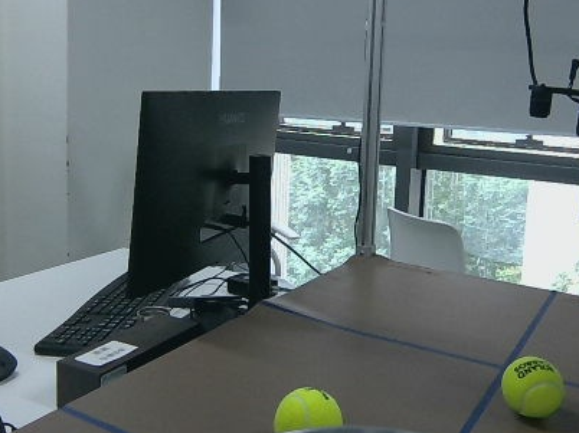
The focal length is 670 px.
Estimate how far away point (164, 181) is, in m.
1.03
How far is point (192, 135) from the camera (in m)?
1.09
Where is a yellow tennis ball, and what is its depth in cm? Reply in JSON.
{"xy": [307, 407], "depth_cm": 65.1}
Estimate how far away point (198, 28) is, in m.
2.83
